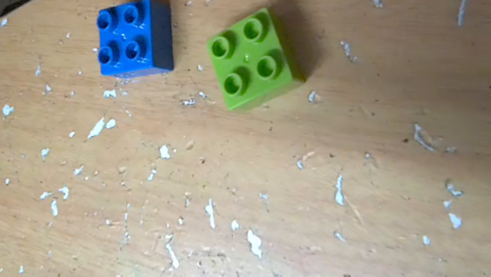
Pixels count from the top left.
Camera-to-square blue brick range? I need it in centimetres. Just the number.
20.8

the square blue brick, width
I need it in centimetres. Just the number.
3.6

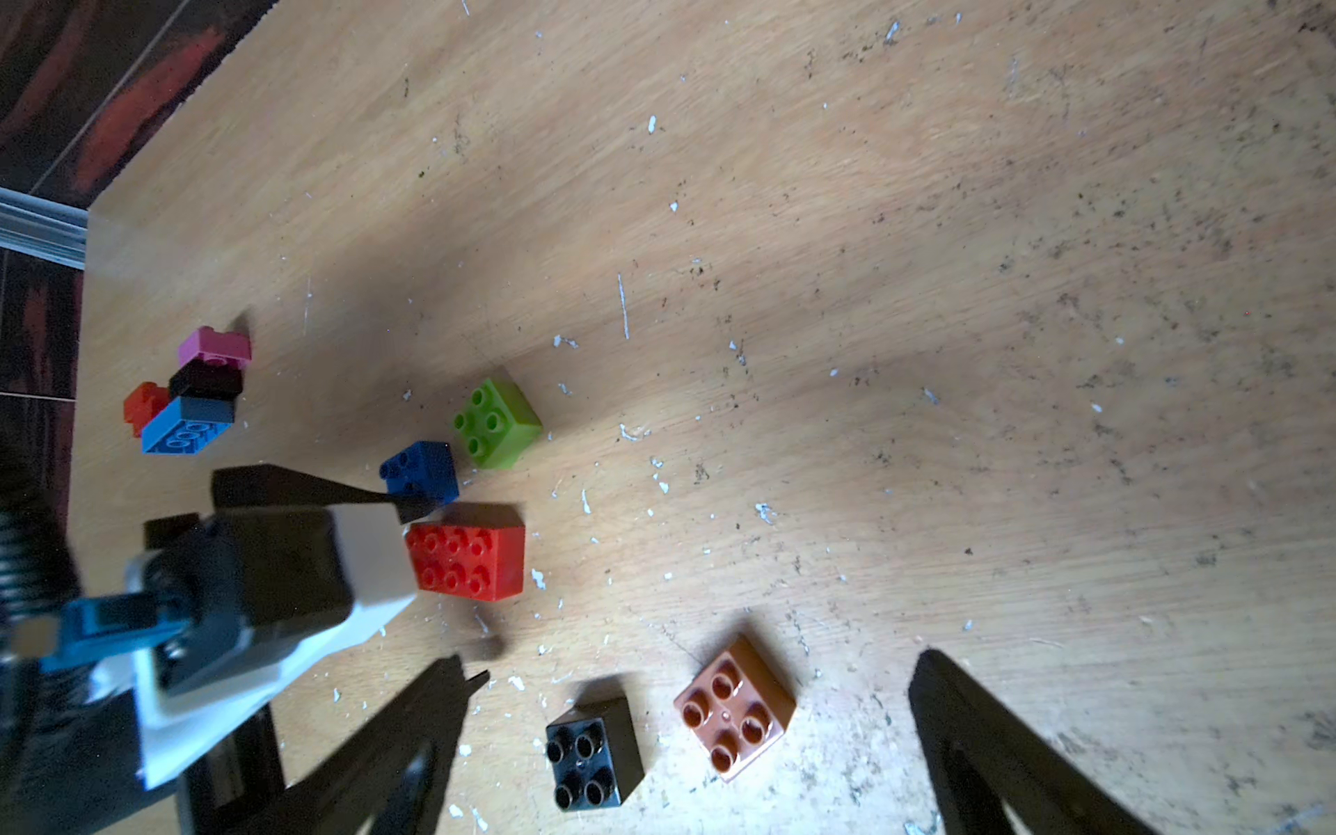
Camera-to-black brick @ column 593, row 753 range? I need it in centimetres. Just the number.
18.7

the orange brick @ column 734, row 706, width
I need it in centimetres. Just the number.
3.5

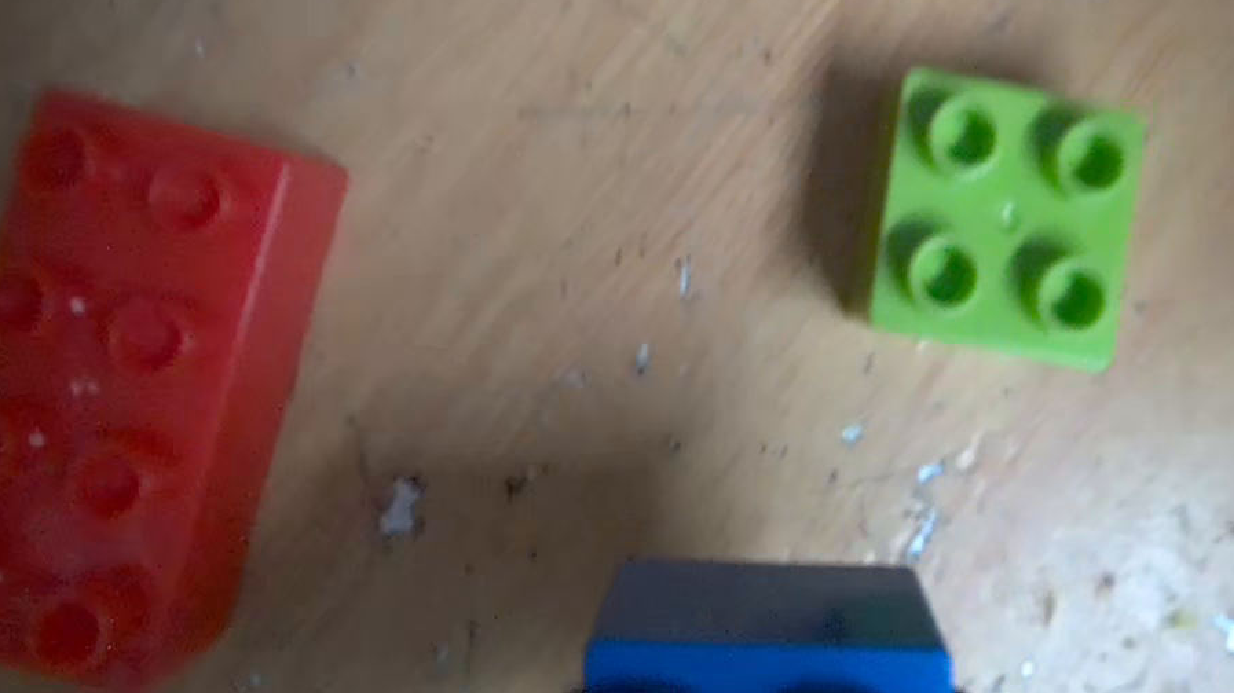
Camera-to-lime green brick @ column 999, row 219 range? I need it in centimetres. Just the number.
11.6

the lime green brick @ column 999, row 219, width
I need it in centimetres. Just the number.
3.1

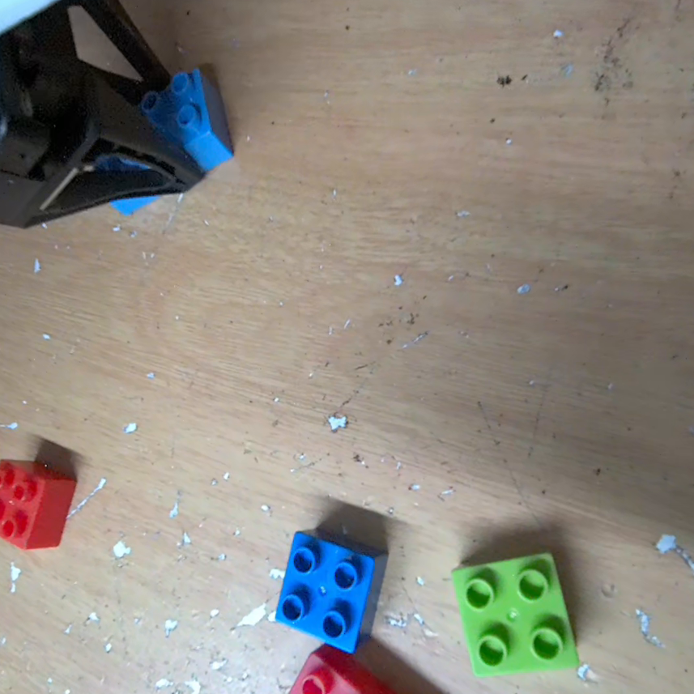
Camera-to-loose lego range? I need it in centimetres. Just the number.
19.1

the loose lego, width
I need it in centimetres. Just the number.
3.4

